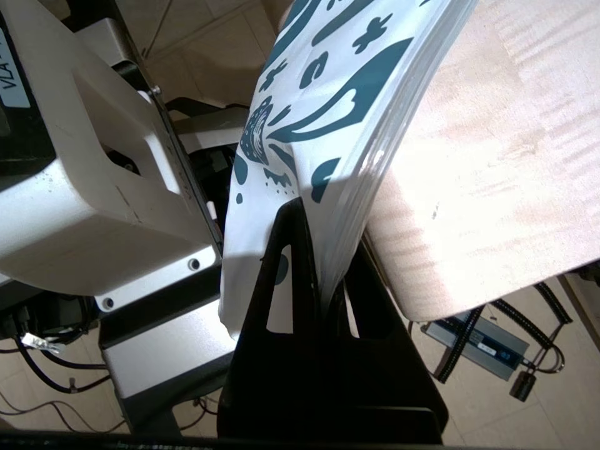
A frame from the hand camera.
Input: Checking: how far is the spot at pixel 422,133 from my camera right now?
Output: 28.4 cm
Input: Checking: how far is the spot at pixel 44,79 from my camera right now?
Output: 18.4 cm
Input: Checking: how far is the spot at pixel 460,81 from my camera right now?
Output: 28.4 cm
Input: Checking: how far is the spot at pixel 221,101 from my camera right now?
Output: 106.5 cm
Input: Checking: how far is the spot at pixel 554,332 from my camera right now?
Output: 96.1 cm
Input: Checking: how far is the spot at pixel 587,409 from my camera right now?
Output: 95.5 cm
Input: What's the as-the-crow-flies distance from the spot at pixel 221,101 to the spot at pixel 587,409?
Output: 115.0 cm
